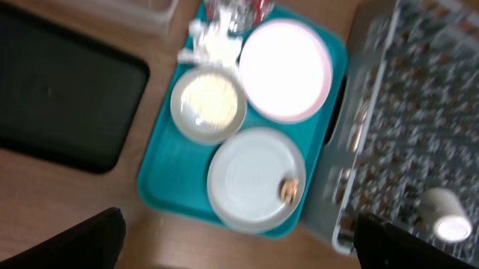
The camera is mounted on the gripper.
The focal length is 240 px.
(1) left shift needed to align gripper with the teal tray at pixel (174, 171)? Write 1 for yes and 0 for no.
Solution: 1
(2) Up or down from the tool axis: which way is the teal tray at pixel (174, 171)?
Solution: down
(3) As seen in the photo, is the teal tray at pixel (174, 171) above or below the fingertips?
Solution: above
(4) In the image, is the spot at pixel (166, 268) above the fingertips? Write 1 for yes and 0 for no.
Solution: 0
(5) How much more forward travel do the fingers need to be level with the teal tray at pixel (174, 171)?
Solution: 27.4 cm
